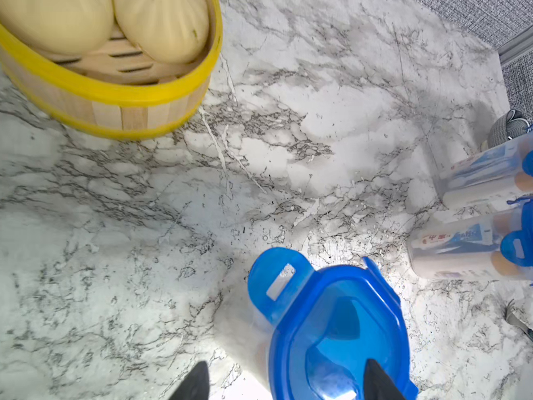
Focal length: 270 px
Q1. Robot self-check: advance 200 mm in gripper direction; still short of the orange-capped bottle at (499, 261)? Return a boolean.
A1. False

Q2. The toothpaste tube at (459, 237) left of the gripper? Return a boolean.
A2. False

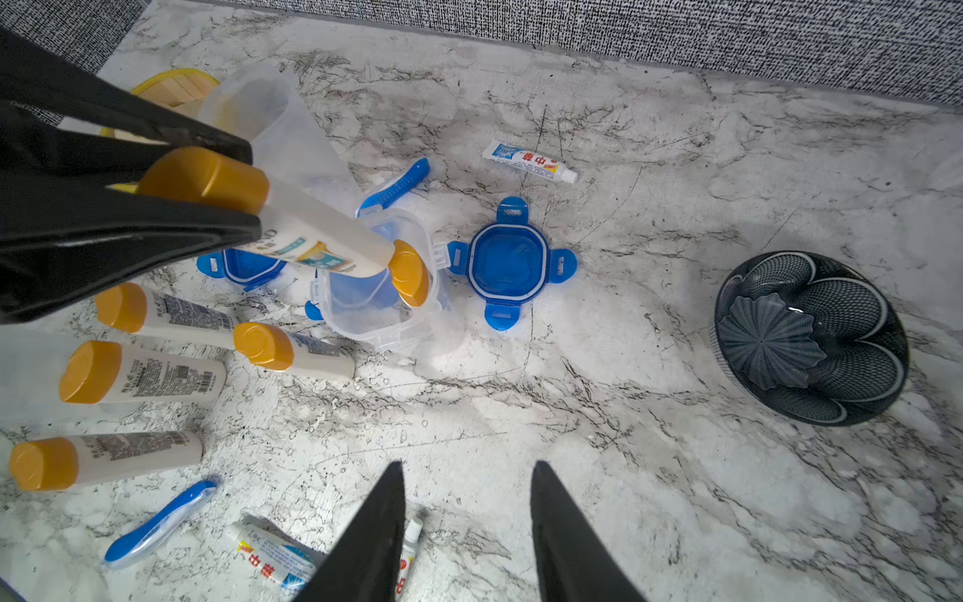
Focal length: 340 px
Q3. Robot self-check: advance 50 mm in gripper direction; still short of the white bottle at (322, 234)? Return a boolean.
A3. True

Q4. The toothbrush at (402, 181) left of the gripper? Return a boolean.
A4. True

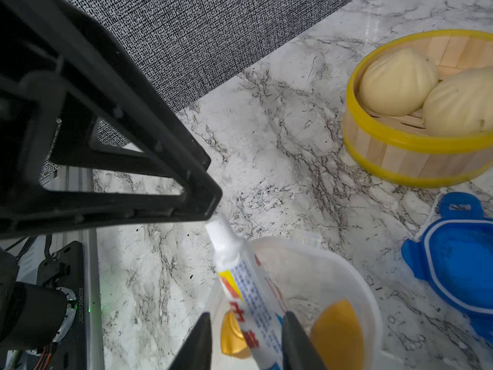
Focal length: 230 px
Q5. Robot self-check: advance 60 mm in gripper direction; still short of the blue lid at (479, 282)? Return a boolean.
A5. True

Q6. The blue lid at (479, 282) left of the gripper? Return a boolean.
A6. False

